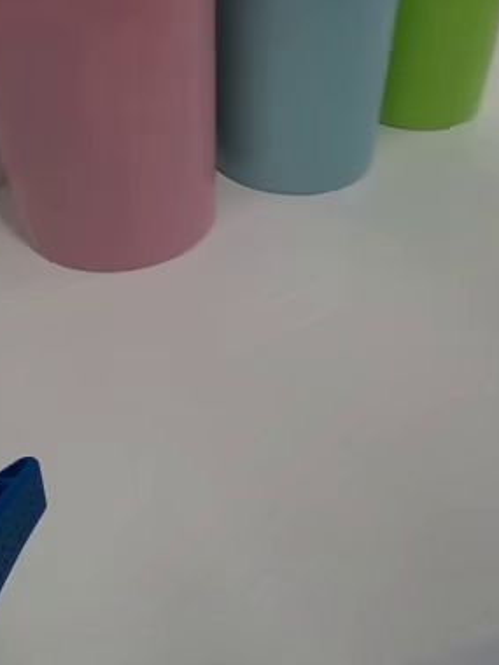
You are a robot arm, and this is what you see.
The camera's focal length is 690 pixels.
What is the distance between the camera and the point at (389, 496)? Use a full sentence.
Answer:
The estimated depth of the point at (389, 496) from the camera is 35.6 centimeters.
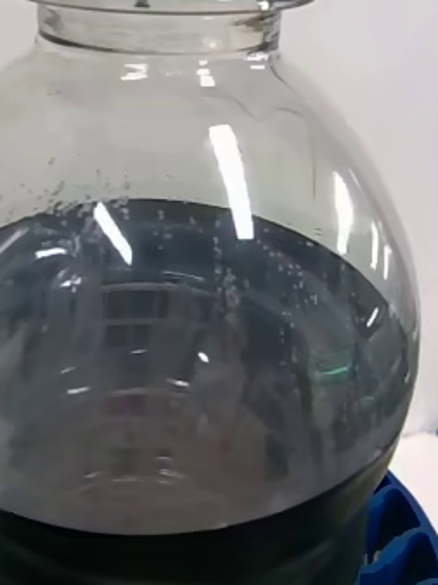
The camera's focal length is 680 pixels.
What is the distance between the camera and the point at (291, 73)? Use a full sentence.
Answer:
The estimated depth of the point at (291, 73) from the camera is 50.7 centimeters.
